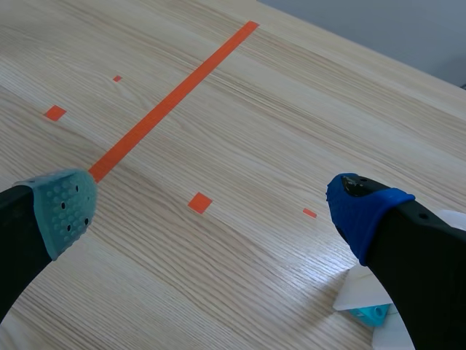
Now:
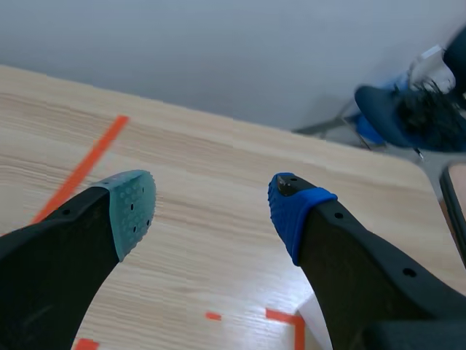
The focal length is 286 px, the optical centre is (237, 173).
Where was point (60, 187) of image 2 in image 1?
[193, 73]
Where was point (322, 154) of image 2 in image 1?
[453, 101]
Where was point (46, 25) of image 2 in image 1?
out of view
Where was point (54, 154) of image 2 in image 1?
[190, 44]
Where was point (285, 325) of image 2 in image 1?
hidden
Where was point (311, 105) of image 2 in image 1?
[435, 65]
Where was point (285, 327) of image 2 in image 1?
hidden
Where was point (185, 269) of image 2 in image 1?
[290, 167]
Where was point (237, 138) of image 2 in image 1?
[362, 65]
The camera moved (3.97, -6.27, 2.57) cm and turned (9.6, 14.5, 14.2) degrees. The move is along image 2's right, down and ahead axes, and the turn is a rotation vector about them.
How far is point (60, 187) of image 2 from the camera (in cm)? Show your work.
Same point in image 1: (193, 73)
Lens distortion: small
Corrected for the turn = (193, 73) rotated by (-9.6, -14.5, -14.2) degrees = (99, 141)
Shift in y = 141 − 187 = -46 px
Pixels from centre = 141 − 173 = -32 px
Depth = (focal length × move down − pixels from centre × move ahead) ÷ shift = (286 × (-6.27) − (-32) × 2.57) ÷ (-46) = (-1793.22 − (-82.24)) ÷ (-46) = -1710.98 ÷ (-46) = 37.2 cm
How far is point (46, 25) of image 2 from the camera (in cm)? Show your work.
Same point in image 1: out of view, so can't triangulate
Estimated depth ≈ 101.6 cm
